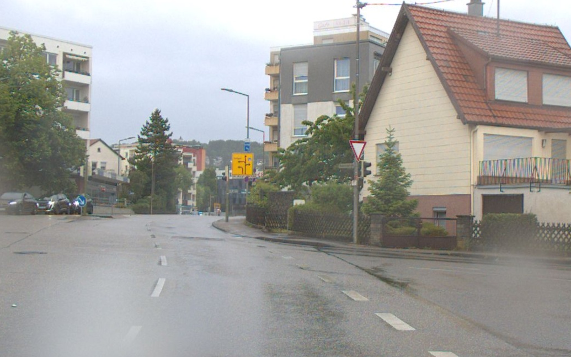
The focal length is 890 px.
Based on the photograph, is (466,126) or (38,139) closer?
(466,126)

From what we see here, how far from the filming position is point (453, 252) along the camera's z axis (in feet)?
88.9

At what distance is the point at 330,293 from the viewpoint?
14.8 m

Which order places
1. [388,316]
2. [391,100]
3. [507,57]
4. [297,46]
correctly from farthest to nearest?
[297,46], [391,100], [507,57], [388,316]

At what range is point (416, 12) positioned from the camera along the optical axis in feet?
117

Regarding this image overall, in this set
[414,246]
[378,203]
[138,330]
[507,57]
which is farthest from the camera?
[507,57]

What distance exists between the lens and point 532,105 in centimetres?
3462

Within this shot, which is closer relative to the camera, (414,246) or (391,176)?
(414,246)

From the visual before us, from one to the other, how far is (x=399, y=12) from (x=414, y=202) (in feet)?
27.3

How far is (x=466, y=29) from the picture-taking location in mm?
36513

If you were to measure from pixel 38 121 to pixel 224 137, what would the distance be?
18.9 m

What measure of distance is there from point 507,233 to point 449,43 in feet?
31.3

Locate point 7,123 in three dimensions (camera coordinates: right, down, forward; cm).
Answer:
(-2212, -414, 7173)

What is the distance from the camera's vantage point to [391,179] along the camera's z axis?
32.1 m

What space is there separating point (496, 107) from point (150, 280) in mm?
20757

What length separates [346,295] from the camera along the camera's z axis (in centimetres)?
1444

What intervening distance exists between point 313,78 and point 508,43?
93.9ft

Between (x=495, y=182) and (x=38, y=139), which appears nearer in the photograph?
(x=495, y=182)

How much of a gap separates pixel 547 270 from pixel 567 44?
21.1 m

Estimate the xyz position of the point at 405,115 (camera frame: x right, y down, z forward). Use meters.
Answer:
(4.91, -2.45, 36.53)

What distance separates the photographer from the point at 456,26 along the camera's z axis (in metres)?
36.2

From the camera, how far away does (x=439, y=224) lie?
34.6 meters

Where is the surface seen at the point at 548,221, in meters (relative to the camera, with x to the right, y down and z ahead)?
(8.93, 1.39, 30.05)
